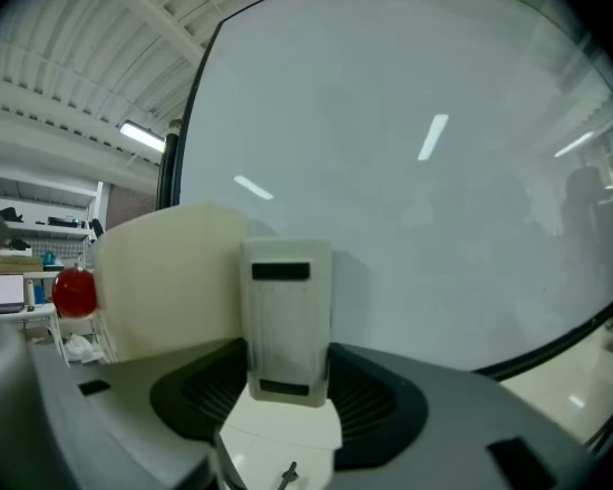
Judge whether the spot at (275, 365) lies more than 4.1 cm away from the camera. yes
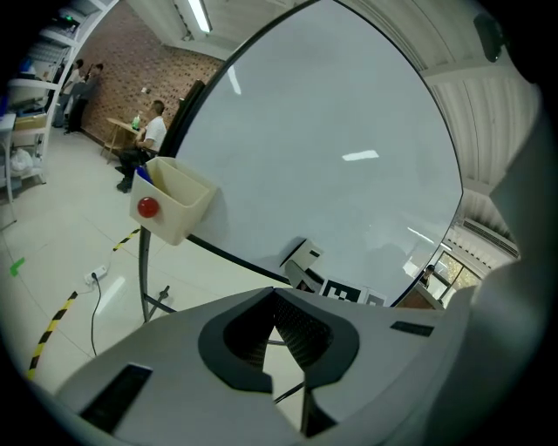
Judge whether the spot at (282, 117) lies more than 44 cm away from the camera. no
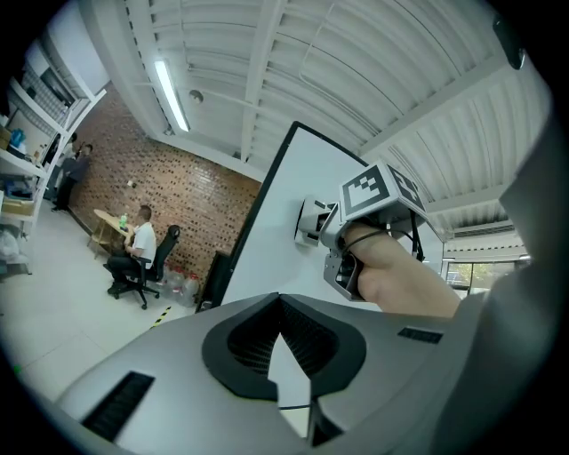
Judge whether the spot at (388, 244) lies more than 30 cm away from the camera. no
